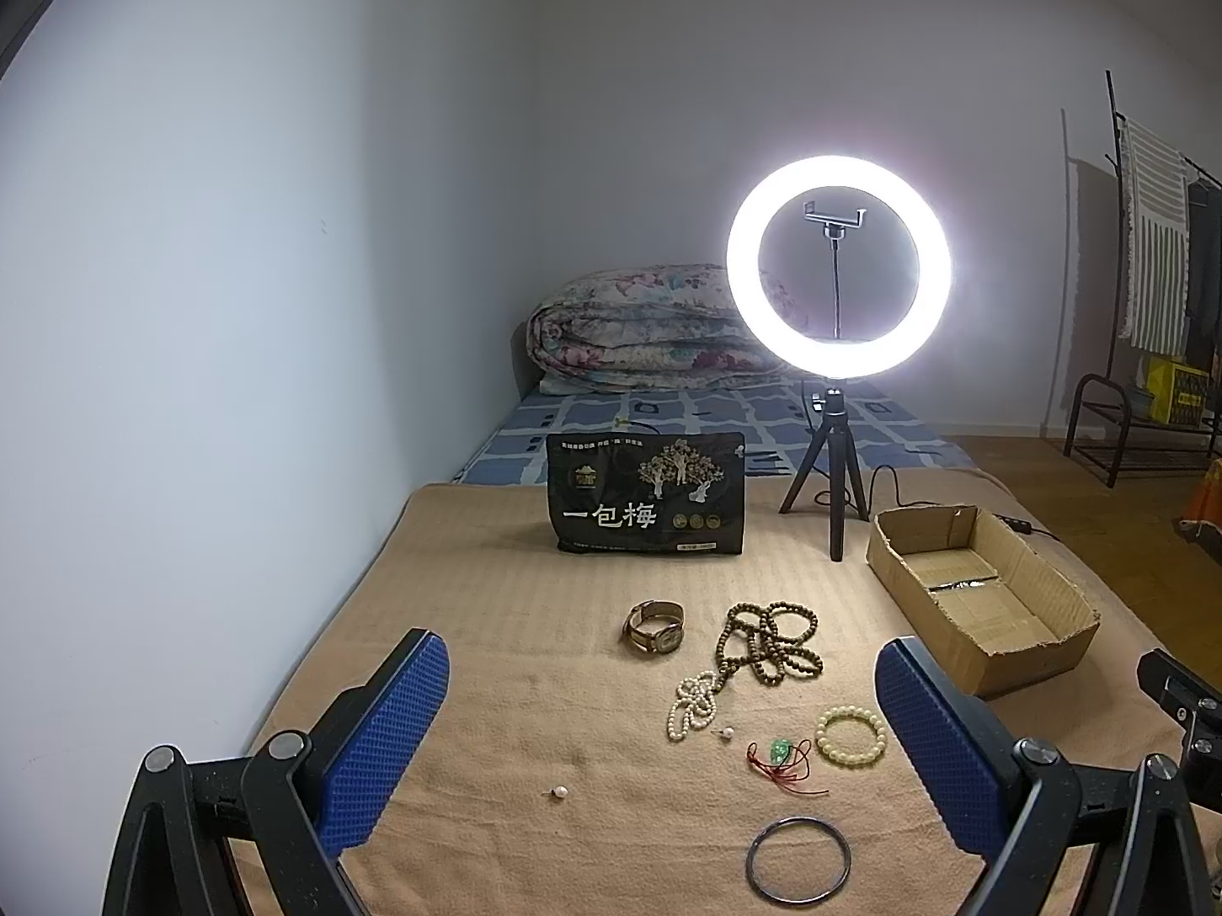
true length of the black snack bag: 23.3 cm
the black snack bag at 620,492 / the tripod at 835,431 distance: 27.0 cm
the black snack bag width (real): 14.0 cm
